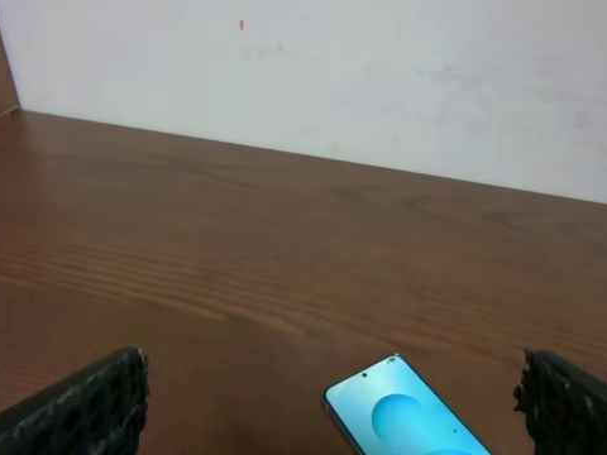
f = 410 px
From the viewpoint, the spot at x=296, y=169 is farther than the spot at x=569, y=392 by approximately 50 cm.
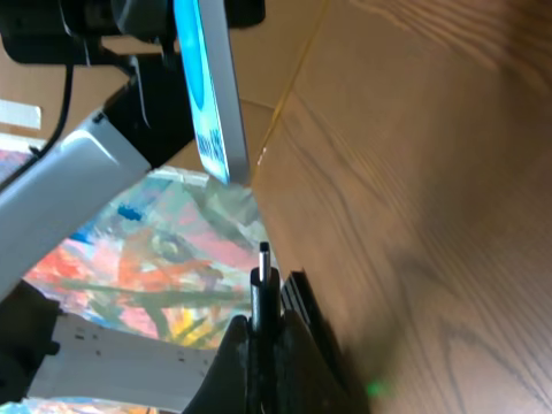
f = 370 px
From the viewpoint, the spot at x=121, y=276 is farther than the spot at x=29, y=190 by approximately 81 cm.
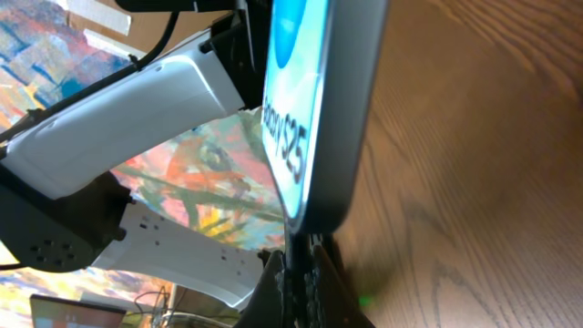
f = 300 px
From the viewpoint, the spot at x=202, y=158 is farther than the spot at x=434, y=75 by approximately 55 cm.
